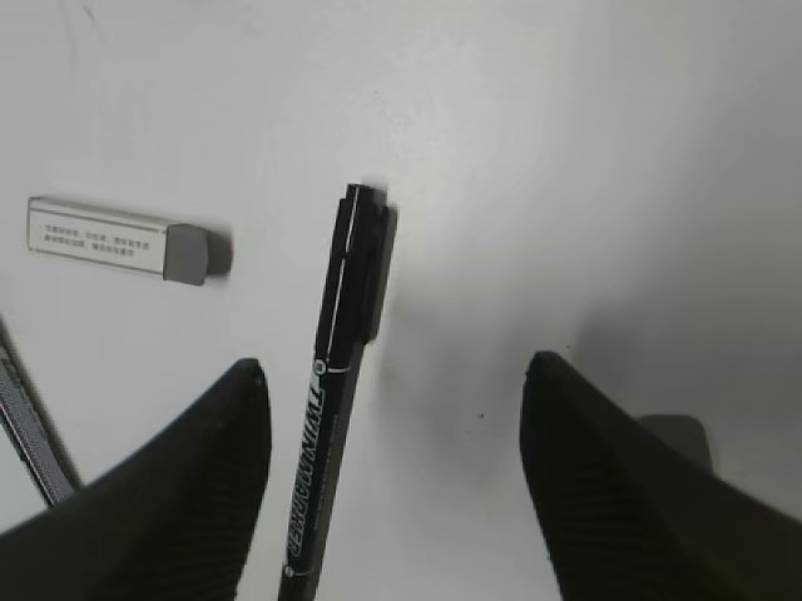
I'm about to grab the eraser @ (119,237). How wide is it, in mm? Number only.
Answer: 15
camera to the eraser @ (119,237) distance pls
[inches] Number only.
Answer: 6.6
